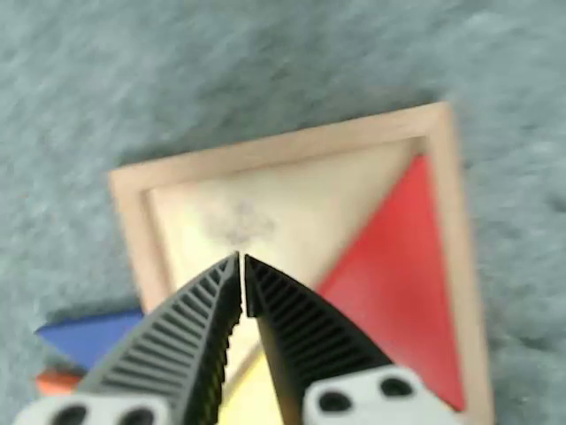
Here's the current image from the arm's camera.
The spot at pixel x=304, y=359 is at a depth of 8 cm.
Of the spot at pixel x=514, y=135 and the spot at pixel x=324, y=412, the one in front from the camera's view is the spot at pixel x=324, y=412.
The distance between the camera and the spot at pixel x=123, y=186 comes out to 17 cm.
The red triangle at x=398, y=275 sits 17 cm from the camera.
The straight-line distance between the red triangle at x=398, y=275 and the spot at pixel x=305, y=62 is 10 cm.
